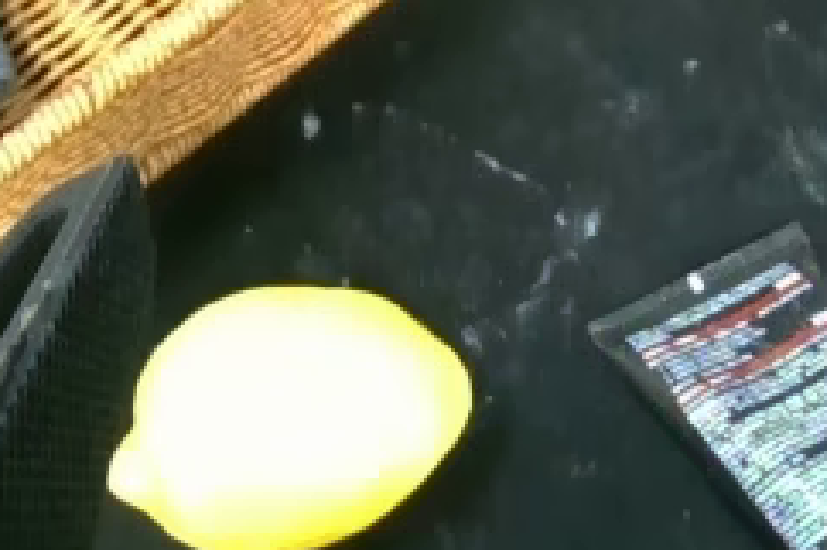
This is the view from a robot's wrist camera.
Camera distance of the lemon?
a: 10.0 in
b: 2.2 in
c: 1.0 in
d: 4.7 in
=> a
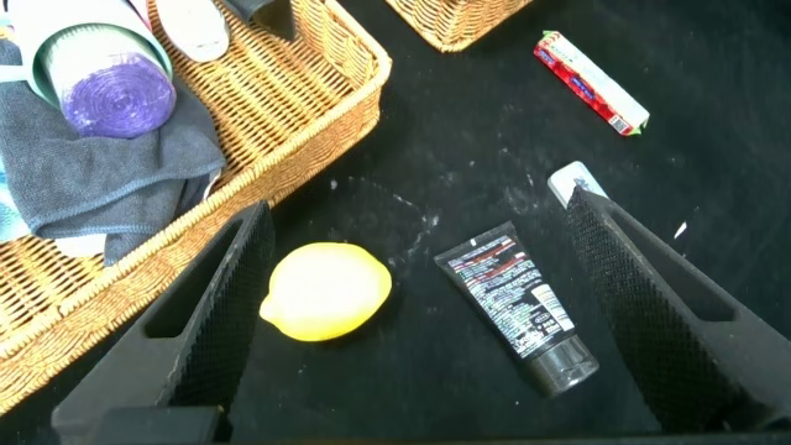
Camera distance of the lemon?
a: 10.0 in
b: 5.2 in
=> a
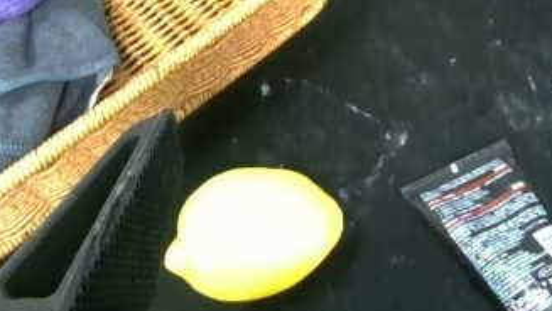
Camera distance of the tube?
a: 26.0 in
b: 11.5 in
c: 17.3 in
=> b
